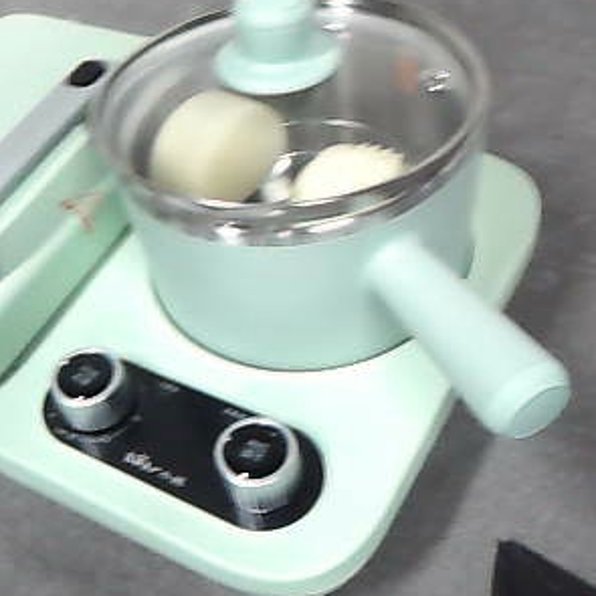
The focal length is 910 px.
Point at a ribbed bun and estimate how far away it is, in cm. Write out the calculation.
Position in the image: (346, 172)
Opposite edges: (296, 180), (402, 156)
Apparent span = sqrt((402 - 296)^2 + (180 - 156)^2) = 109 px
Real span: about 4.5 cm
Depth = focal length * real span / apparent span = 910 * 4.5 / 109 = 37.6 cm
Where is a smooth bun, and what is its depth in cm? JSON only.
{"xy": [219, 144], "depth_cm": 39.9}
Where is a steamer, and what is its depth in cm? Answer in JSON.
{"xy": [291, 261], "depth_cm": 34.3}
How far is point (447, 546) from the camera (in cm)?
39.4
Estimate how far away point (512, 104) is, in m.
0.560
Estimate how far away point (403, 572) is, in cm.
39.0
